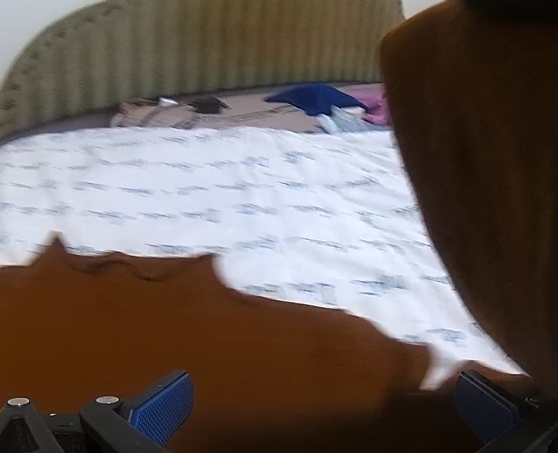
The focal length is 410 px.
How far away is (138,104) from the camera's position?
1.14 meters

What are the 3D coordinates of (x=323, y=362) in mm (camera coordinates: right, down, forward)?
(27, 84, 243)

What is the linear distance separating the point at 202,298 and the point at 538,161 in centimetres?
26.3

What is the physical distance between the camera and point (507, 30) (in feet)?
0.20

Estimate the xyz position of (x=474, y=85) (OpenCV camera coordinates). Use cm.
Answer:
(3.7, -2.9, 7.0)

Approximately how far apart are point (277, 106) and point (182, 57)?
0.36 m

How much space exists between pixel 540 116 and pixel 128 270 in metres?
0.31

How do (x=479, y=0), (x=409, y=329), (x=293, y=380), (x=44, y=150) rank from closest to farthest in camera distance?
1. (x=479, y=0)
2. (x=293, y=380)
3. (x=409, y=329)
4. (x=44, y=150)

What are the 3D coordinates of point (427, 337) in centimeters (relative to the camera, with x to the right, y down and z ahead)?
(10.7, 7.9, 27.3)

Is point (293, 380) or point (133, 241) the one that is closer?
point (293, 380)

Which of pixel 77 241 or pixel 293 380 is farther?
pixel 77 241

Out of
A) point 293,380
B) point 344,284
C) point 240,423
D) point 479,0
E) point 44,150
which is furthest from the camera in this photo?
point 44,150

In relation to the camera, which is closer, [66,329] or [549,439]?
[549,439]

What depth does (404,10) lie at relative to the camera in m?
1.89

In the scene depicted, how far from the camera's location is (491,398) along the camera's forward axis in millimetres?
96

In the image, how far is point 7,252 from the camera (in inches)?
12.84

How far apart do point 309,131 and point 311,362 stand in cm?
80.4

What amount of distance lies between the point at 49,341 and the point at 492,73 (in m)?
0.28

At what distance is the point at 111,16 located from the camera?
3.255ft

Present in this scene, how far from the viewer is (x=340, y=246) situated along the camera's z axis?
378 mm

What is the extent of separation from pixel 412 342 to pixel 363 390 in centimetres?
5.9

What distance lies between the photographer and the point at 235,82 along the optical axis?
138.1 centimetres

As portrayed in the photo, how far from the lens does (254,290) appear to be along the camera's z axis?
316 millimetres
